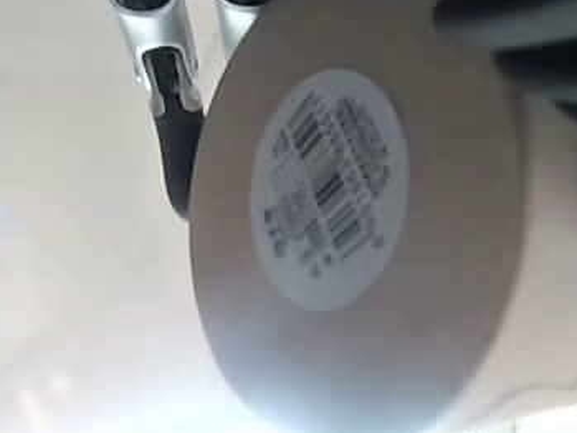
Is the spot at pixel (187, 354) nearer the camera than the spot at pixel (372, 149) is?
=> No.
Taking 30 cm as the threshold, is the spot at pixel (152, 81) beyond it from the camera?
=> No.
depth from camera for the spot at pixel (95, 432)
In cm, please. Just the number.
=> 109.5
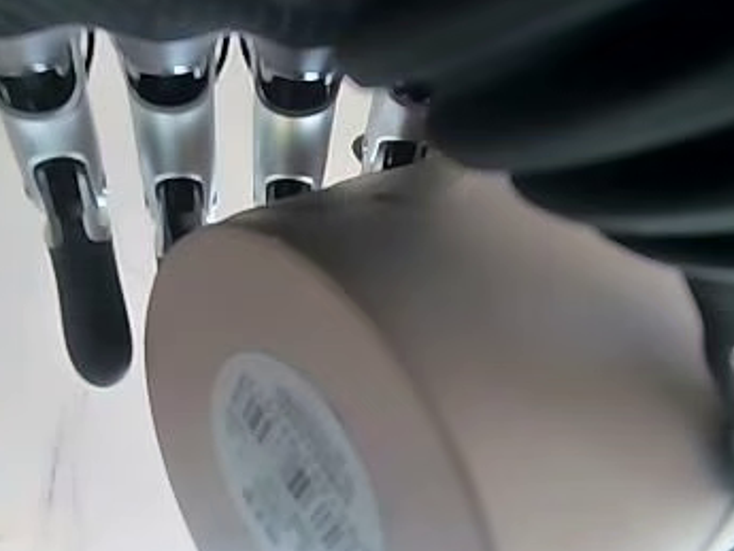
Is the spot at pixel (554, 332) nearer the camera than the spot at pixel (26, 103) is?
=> Yes.
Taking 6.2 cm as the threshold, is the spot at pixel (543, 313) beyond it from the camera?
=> Yes.
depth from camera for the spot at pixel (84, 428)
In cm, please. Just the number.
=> 76.6
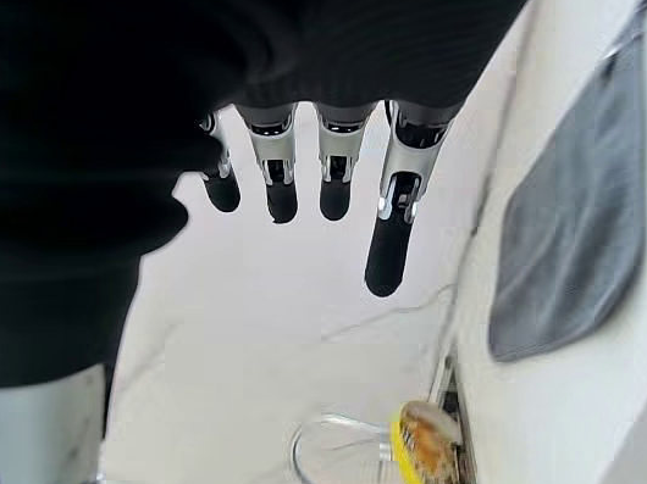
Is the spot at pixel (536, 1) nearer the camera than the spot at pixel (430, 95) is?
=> No.
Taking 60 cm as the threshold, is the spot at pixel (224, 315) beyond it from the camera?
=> Yes.
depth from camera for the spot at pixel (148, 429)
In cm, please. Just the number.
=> 114.5
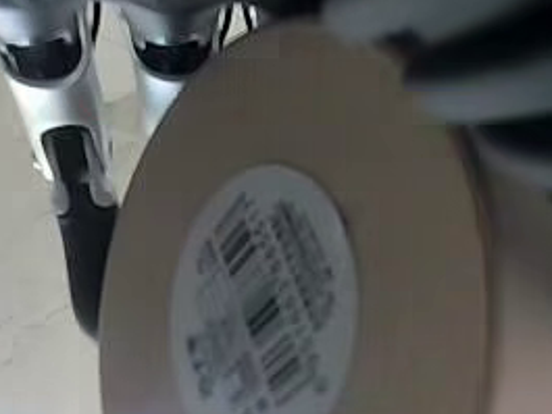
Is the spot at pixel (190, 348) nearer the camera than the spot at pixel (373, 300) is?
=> No.
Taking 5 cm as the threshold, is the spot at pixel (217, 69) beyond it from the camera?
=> Yes.
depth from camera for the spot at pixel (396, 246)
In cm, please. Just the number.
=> 7.3
